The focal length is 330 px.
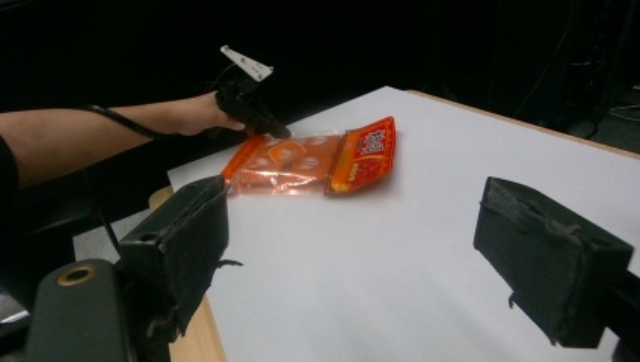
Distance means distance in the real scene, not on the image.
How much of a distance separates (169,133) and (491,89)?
4.563ft

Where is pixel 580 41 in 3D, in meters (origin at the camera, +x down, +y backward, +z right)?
(-0.633, -1.482, 1.187)

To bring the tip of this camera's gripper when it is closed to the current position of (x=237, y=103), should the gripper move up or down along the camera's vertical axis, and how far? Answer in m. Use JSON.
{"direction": "up", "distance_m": 0.130}

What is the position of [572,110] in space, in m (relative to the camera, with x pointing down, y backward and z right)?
(-0.322, -1.507, 1.174)

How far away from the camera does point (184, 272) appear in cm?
7.1

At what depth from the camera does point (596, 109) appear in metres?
1.461

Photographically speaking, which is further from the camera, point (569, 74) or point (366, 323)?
point (569, 74)

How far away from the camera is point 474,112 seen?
1.850ft

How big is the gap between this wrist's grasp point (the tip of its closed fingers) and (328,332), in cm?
20.9

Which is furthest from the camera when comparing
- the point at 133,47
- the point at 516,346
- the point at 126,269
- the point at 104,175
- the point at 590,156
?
the point at 104,175

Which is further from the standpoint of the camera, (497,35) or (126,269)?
(497,35)

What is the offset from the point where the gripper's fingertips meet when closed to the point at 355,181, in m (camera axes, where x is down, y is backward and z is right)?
(-0.005, -0.322, 0.039)

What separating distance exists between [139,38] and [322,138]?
82.7cm

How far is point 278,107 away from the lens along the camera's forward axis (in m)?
1.365

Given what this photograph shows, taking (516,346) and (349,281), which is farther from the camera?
(349,281)

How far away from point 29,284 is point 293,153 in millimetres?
409

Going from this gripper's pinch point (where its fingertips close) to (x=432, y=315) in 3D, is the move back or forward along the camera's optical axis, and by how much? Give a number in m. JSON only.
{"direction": "forward", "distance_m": 0.163}

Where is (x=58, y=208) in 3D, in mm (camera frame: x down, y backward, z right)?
(39, -442, -355)

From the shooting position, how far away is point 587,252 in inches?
2.39

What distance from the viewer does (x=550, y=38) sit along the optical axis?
127.0 cm

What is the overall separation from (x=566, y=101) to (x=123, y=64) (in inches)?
72.08

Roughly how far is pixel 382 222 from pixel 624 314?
321mm

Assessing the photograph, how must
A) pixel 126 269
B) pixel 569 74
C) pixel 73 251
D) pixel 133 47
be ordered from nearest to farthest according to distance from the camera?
1. pixel 126 269
2. pixel 73 251
3. pixel 133 47
4. pixel 569 74

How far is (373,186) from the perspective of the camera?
0.441 m

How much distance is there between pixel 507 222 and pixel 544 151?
0.435 m

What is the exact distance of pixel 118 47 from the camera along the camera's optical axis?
1.021 metres

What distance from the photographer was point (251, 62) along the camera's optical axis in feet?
1.665
